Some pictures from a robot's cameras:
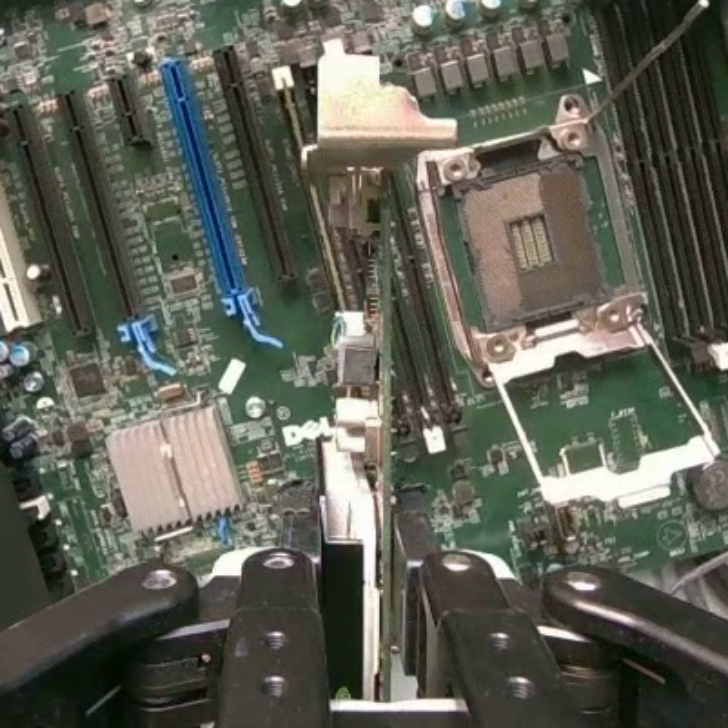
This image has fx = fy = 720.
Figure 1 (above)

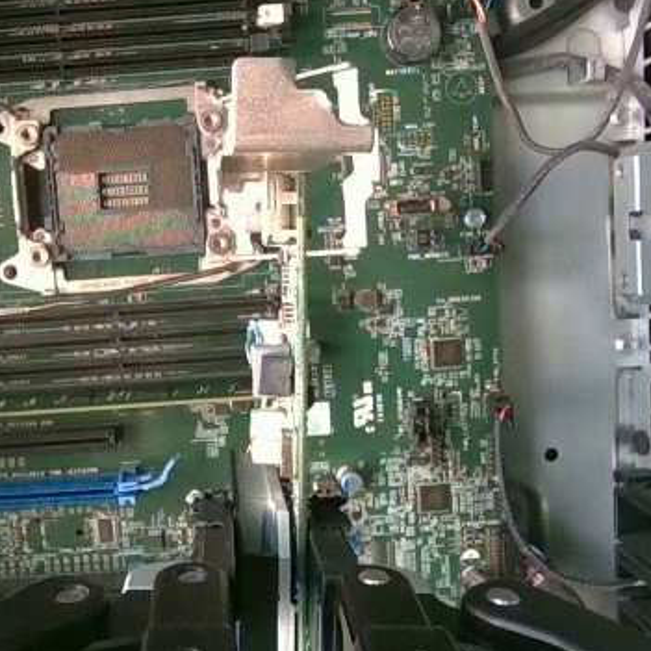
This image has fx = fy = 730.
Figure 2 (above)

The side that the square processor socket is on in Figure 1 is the right.
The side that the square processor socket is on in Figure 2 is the left.
